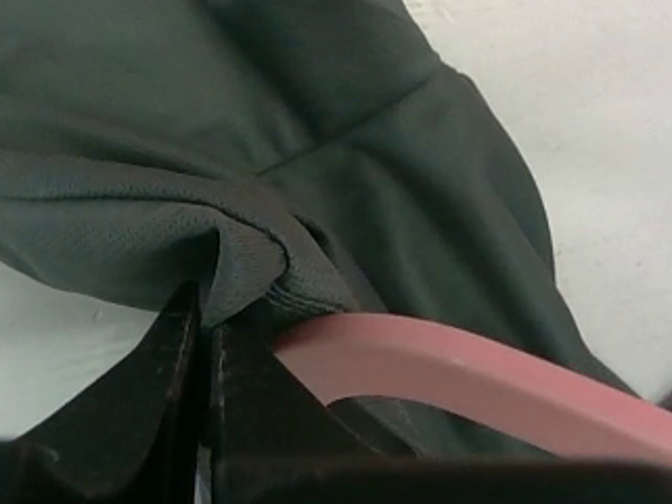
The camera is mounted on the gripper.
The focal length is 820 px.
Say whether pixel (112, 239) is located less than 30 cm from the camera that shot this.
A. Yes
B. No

A

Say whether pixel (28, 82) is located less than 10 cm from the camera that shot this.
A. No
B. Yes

A

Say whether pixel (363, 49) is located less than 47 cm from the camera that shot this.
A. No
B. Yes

B

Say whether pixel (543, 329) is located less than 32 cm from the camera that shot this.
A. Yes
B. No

A

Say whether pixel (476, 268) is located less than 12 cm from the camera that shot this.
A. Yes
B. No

B

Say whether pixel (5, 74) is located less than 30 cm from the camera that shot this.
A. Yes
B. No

A

